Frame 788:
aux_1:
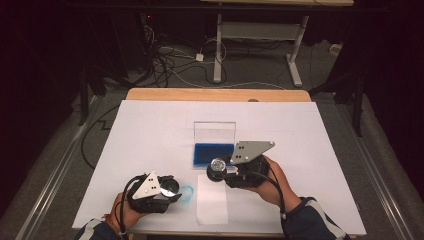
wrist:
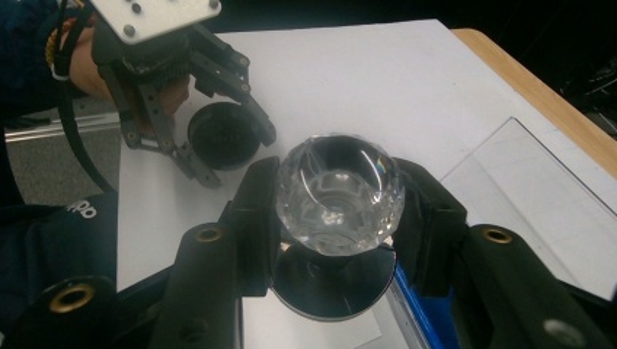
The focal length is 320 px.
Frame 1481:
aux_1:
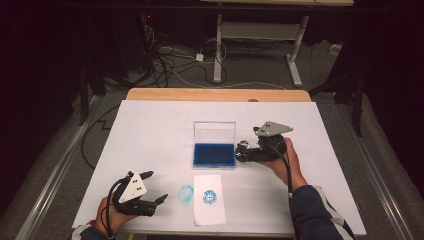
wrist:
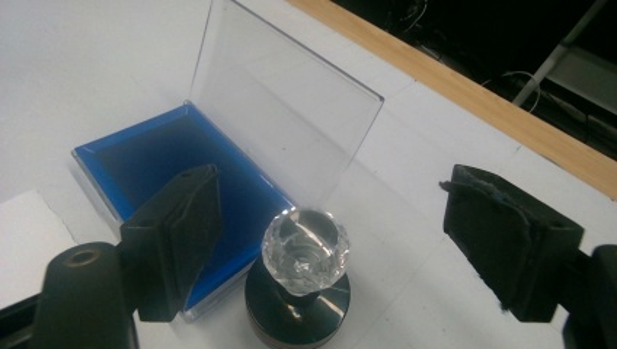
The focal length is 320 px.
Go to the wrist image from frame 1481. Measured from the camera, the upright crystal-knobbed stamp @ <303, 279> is 11.6 centimetres away.
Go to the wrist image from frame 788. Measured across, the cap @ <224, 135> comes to 5.2 centimetres.
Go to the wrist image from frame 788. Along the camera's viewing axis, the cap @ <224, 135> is 24.0 centimetres out.
